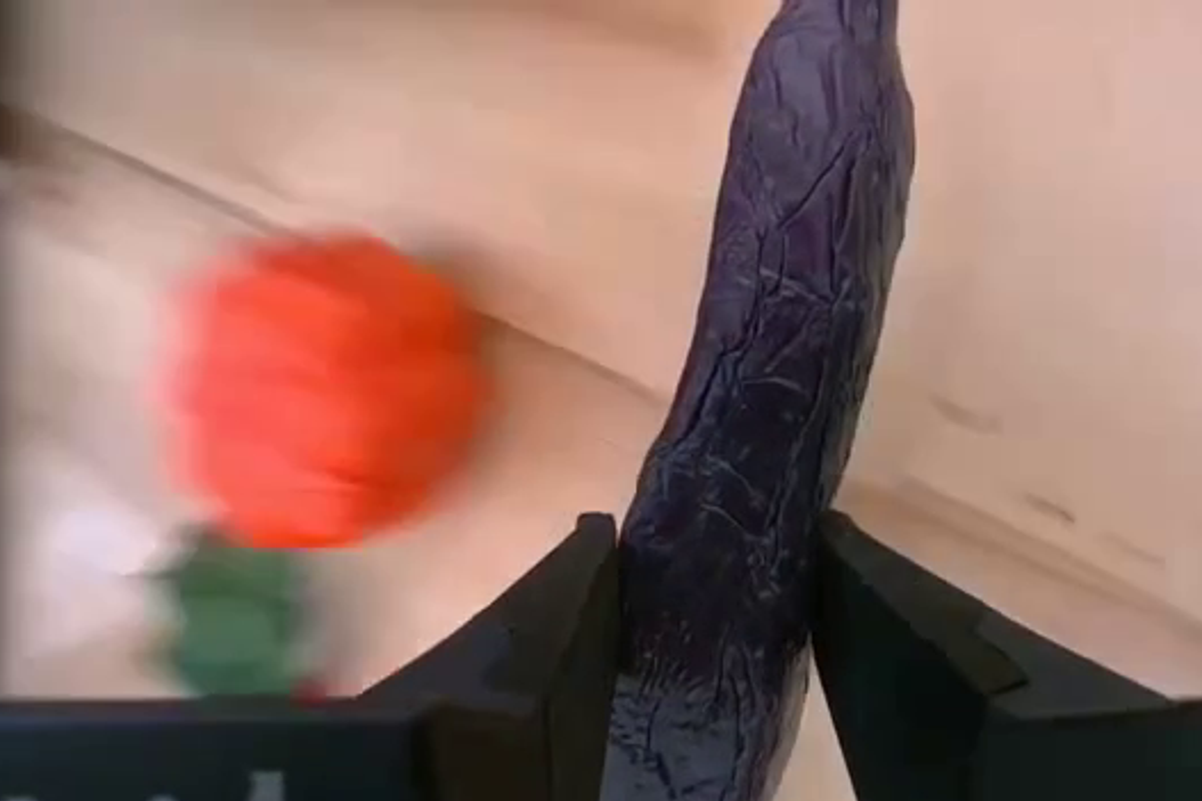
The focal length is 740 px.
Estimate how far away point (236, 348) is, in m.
0.16
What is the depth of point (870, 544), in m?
0.09
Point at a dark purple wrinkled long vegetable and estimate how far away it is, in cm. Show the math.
Pixel: (781, 343)
Edges: (675, 394), (851, 433)
Size in pixels = √((851 − 675)² + (433 − 394)²) = 180 px
Actual size ≈ 2.3 cm
Depth = focal length × actual size ÷ size in pixels = 740 × 2.3 ÷ 180 = 9.5 cm
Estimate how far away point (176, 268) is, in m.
0.27
